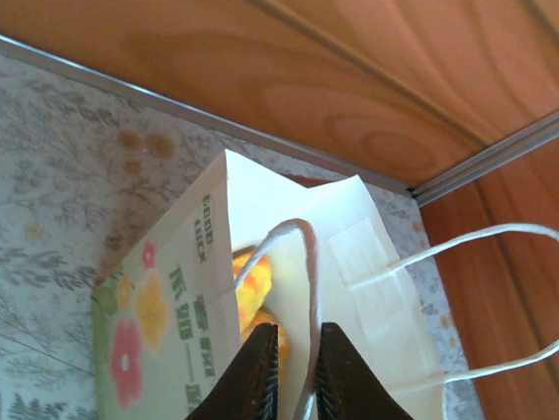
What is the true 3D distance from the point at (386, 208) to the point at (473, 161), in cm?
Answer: 23.3
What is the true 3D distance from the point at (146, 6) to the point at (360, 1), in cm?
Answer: 26.2
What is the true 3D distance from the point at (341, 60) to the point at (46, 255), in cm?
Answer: 45.4
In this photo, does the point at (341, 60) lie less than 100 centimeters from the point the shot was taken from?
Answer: yes
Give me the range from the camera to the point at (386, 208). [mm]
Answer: 790
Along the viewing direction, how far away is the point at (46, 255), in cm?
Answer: 37.2
